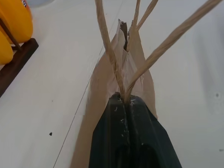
Prompt: Could you estimate how far the surface at 206,107 is from the camera (millimeters)? Leave out the unit.
Response: 237

Prompt: Can you estimate how far the surface at 50,159 is from the surface at 125,125 (millimeters)? Leave out the unit.
Response: 200

Prompt: As seen in the photo, which lies farther from the camera: the surface at 79,90 or the surface at 50,159?
Response: surface at 79,90

Prompt: The surface at 36,156 is how far from the camera (millimeters)? Leave out the unit.
Response: 217

